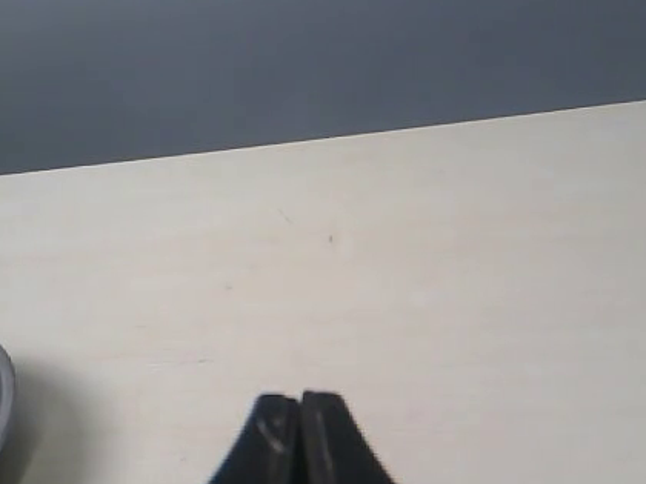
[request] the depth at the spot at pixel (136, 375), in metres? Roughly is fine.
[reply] 0.39 m
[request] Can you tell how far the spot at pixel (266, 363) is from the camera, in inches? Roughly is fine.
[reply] 15 in
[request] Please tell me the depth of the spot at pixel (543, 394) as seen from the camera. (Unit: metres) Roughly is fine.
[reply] 0.33 m
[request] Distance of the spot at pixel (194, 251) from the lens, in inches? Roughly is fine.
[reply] 18 in
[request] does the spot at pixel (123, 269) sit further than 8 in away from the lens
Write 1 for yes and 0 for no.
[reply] 1
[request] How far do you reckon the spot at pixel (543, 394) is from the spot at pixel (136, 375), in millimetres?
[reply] 198 mm
